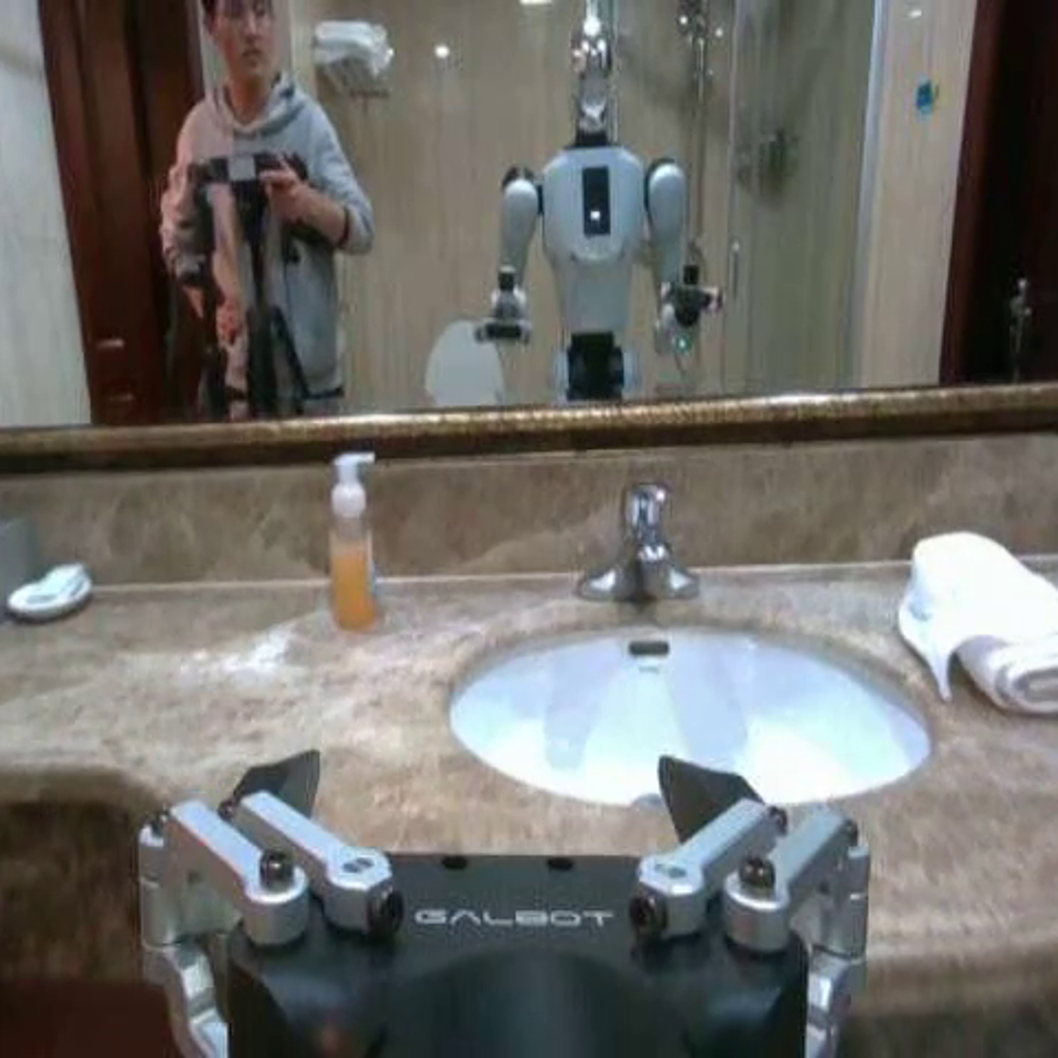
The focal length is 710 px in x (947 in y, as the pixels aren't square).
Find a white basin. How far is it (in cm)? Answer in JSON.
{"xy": [688, 719], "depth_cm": 70.3}
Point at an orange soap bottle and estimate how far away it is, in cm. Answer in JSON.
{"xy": [351, 549], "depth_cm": 75.3}
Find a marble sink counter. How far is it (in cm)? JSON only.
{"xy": [71, 704], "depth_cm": 65.3}
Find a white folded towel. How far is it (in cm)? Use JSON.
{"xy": [1008, 629], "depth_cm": 56.1}
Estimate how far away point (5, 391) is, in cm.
116.2
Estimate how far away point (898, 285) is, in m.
1.89
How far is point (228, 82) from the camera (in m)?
1.65
